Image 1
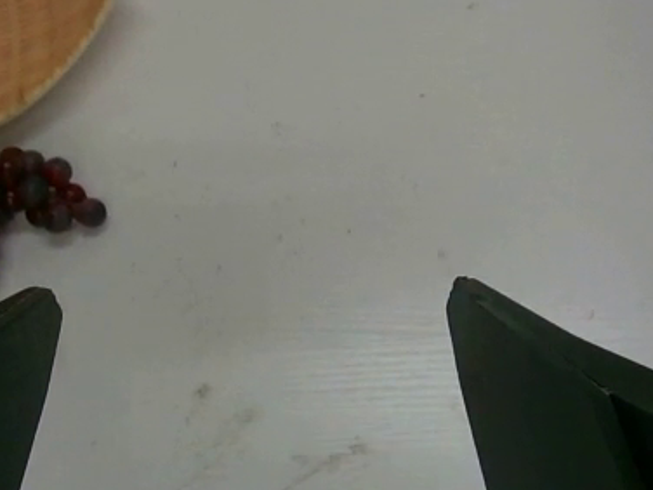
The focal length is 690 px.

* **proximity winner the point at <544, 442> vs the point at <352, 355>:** the point at <544, 442>
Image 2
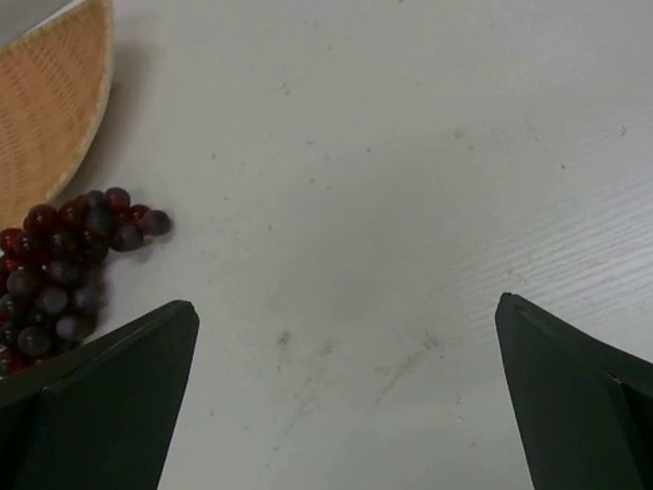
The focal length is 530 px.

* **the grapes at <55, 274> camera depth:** 395 mm
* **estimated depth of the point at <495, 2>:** 338 mm
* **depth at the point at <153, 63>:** 479 mm
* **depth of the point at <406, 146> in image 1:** 462 mm
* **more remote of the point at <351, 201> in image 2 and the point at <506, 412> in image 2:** the point at <351, 201> in image 2
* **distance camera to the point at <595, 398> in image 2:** 80 mm
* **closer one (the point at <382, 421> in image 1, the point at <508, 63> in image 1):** the point at <382, 421> in image 1
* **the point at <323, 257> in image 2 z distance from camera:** 346 mm
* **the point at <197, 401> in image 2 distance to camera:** 361 mm
